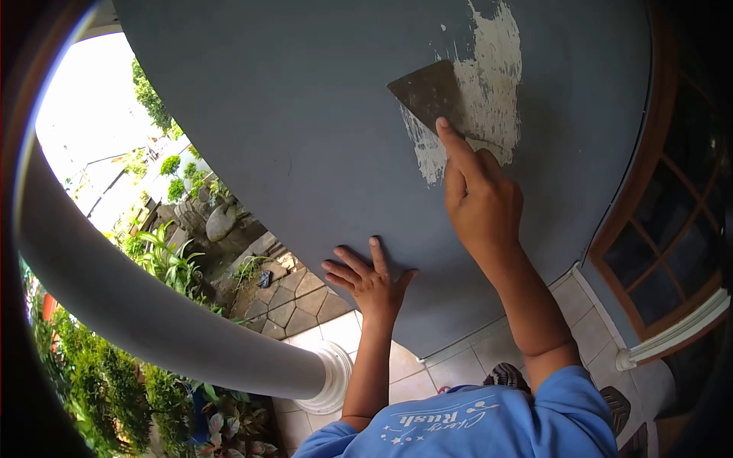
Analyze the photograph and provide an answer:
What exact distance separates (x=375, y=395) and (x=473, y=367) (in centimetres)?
110.2

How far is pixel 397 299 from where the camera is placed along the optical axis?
0.39m

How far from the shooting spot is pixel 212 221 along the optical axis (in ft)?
8.75

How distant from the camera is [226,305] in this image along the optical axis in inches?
72.91

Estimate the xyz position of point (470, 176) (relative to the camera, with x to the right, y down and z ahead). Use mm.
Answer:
(83, -51, 193)

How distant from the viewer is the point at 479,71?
0.20 m

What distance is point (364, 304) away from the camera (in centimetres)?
38.3

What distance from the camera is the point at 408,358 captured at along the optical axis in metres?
1.28

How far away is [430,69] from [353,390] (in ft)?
1.59

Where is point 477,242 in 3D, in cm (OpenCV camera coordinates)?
(9.8, 0.8, 21.7)

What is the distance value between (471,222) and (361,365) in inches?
12.15

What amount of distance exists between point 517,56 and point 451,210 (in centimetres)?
22.4

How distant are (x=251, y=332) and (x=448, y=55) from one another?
45.20 inches

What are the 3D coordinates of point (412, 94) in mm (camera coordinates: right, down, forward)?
(34, -136, 198)

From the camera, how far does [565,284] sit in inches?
46.40

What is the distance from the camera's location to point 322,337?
1505 millimetres

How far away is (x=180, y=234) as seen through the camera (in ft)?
7.92
